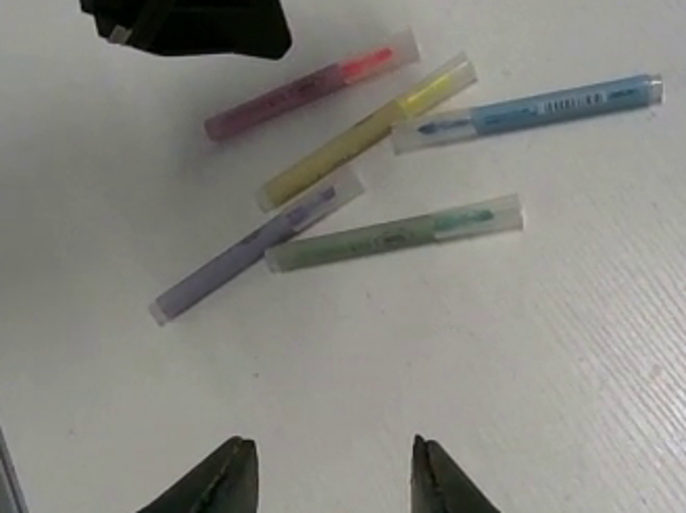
In standard image pixel coordinates, would the check x(the yellow pen at [457, 74]) < x(the blue pen at [643, 90]) pass? Return JSON. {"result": "yes"}
Does moving the blue pen at [643, 90] leftward, as the camera sees it, eat into the gap between it and the yellow pen at [457, 74]? Return JSON. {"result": "yes"}
